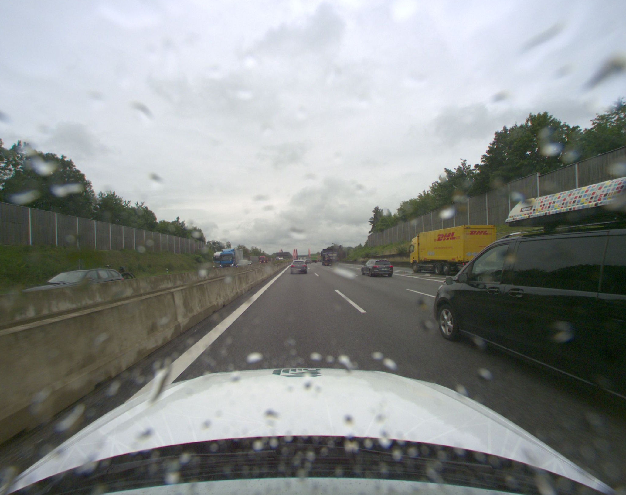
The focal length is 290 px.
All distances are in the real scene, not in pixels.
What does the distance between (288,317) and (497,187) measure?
39.0 meters

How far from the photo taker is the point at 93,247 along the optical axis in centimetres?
4644

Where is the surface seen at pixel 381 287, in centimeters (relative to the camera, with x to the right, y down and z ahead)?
(341, 205, 1518)

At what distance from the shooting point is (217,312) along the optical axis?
315 inches

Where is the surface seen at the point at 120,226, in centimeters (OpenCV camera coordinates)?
(-3737, -391, 5449)

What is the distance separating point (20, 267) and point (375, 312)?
121ft

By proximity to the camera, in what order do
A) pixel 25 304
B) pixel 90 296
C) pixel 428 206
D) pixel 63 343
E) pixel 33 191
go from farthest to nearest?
pixel 428 206 → pixel 33 191 → pixel 90 296 → pixel 25 304 → pixel 63 343

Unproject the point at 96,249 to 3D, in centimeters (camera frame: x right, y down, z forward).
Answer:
(-3662, 29, 4699)

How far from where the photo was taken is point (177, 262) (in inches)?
2737

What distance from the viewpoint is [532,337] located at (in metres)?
3.63

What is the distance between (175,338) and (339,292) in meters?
8.63

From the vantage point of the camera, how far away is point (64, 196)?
1751 inches

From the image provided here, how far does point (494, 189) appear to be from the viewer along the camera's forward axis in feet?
126

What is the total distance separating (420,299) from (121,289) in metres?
11.0

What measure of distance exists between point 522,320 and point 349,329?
10.2 feet

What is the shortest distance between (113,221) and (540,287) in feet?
224

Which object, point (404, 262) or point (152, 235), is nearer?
point (404, 262)

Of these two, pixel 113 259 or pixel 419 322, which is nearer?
pixel 419 322

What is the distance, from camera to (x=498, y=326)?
4.24 meters

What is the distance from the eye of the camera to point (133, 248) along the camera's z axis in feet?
192

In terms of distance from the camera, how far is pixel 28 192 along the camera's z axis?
3880 cm

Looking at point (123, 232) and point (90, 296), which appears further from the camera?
point (123, 232)

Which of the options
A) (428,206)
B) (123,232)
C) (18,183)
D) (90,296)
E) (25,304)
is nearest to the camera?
(25,304)
